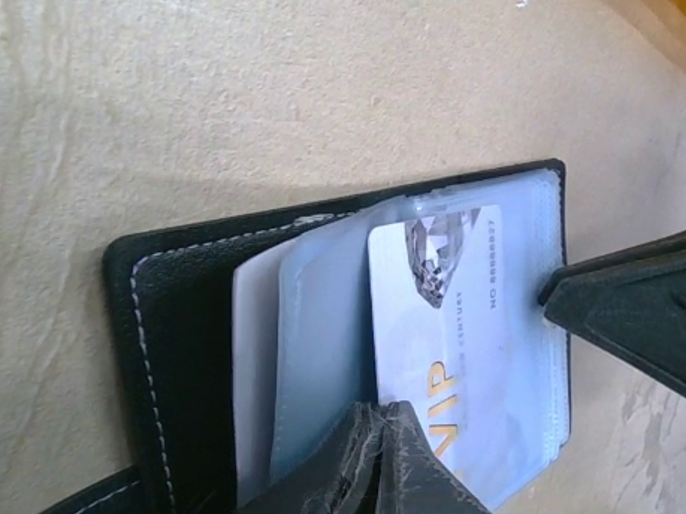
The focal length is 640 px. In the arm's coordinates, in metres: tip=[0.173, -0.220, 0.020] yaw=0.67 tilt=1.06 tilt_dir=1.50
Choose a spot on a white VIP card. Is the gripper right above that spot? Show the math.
White VIP card: at (440, 317)
Spot straight below the gripper: (343, 406)
Offset right in the image ≈ 0.024 m
Offset up in the image ≈ 0.021 m
Image right, in the arm's axes = (cos(yaw), sin(yaw)) = (cos(0.67), sin(0.67)) = (0.784, 0.621)
Image up, in the arm's axes = (-sin(yaw), cos(yaw)) = (-0.621, 0.784)
Move = offset right × image right + offset up × image up = 0.024 × (0.784, 0.621) + 0.021 × (-0.621, 0.784) = (0.006, 0.031) m
Target = tip + move = (0.173, -0.220) + (0.006, 0.031) = (0.179, -0.189) m
Distance to move = √(0.006² + 0.031²) = 0.032 m
Lined up (within 0.02 m)? 0.032 ≥ 0.02, so no
